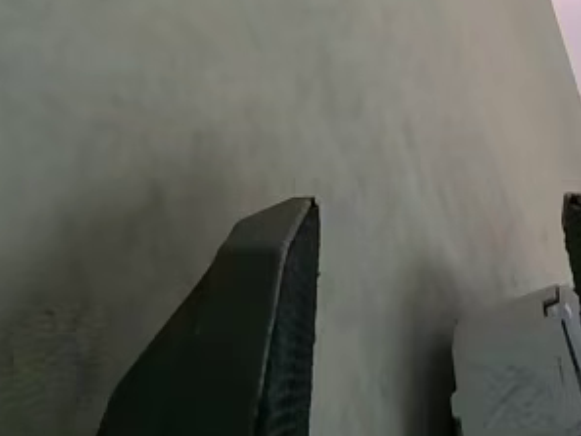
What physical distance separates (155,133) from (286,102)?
0.046 m

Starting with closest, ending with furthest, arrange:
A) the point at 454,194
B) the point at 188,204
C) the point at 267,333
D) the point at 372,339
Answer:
the point at 267,333 < the point at 188,204 < the point at 372,339 < the point at 454,194

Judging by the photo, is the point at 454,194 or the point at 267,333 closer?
the point at 267,333

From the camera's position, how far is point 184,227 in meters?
0.111

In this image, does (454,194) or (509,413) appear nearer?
(509,413)

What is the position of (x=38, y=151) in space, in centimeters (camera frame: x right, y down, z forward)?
(-2.9, -0.8, 9.1)

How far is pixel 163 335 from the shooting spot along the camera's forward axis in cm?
7.5

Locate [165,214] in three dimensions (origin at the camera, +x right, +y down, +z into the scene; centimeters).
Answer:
(-1.7, -0.1, 10.8)

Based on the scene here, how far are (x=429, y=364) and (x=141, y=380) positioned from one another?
0.117m

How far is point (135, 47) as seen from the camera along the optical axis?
0.113m

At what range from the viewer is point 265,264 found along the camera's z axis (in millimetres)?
83

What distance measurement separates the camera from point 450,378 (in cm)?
18.8

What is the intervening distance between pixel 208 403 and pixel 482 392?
4.20 inches

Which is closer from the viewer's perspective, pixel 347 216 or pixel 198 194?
pixel 198 194

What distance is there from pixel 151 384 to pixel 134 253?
33 millimetres

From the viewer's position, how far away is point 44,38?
0.098 metres

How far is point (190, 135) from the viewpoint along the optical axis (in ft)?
0.393

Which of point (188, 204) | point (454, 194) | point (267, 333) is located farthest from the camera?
point (454, 194)

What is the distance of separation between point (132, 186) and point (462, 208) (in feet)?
0.506

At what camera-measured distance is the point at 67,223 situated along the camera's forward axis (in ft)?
0.302

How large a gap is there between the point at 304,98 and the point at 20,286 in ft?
0.287

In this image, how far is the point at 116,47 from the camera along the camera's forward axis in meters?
0.110

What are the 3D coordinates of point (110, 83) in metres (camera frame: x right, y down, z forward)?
(-0.024, -0.019, 0.106)
